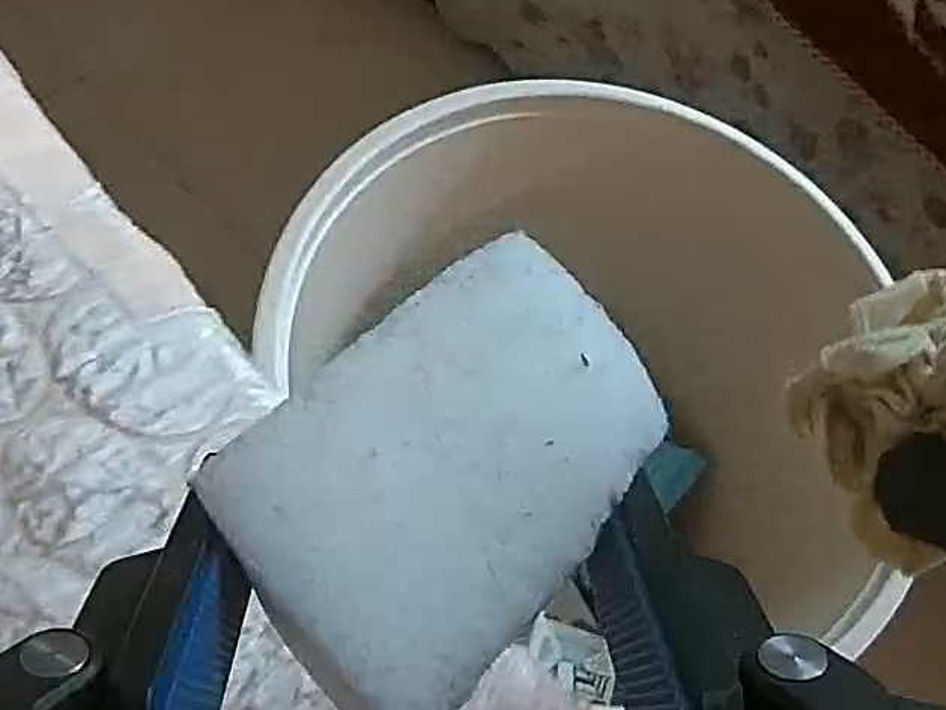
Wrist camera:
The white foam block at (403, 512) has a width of 3.6 cm.
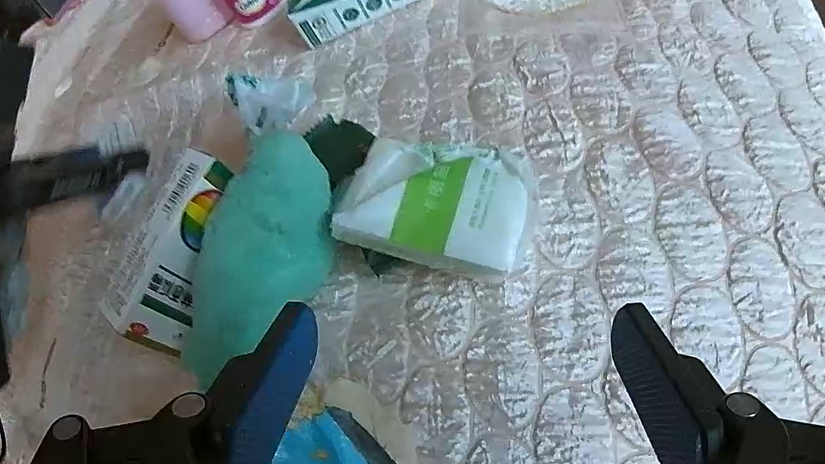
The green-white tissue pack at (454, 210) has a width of 5.2 cm.
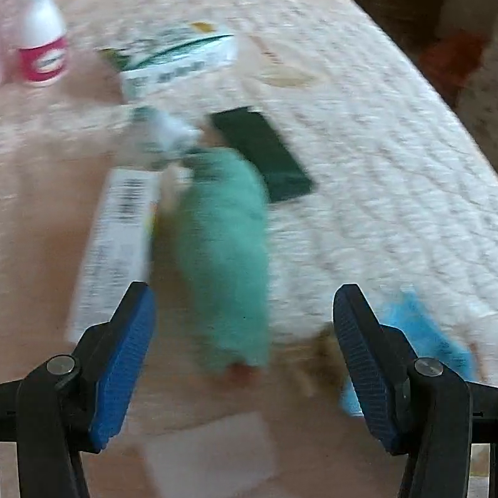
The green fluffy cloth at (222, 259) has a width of 4.8 cm.
